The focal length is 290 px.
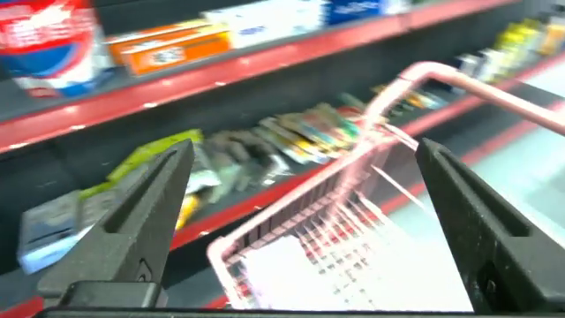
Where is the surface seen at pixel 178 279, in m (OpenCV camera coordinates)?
(-0.352, 0.433, 1.072)

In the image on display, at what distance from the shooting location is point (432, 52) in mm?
1371

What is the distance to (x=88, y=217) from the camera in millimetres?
803

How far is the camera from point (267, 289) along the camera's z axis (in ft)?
1.607

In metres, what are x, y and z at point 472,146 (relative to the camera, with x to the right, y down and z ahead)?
(1.000, -0.072, 1.480)

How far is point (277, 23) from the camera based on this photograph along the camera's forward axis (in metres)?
0.632

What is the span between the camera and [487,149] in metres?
1.578

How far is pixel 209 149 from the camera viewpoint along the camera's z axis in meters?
0.949

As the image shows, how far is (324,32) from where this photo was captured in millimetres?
673

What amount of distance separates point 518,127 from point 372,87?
3.321ft

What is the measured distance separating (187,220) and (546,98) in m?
2.103

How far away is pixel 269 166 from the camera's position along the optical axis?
0.913 metres

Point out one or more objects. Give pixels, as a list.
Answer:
- cart [335,224]

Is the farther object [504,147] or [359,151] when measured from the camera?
[504,147]

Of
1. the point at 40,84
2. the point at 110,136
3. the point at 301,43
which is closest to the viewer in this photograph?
the point at 40,84

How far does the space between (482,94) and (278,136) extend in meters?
0.614

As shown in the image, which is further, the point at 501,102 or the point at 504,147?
the point at 504,147

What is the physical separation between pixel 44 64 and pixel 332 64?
0.893 metres
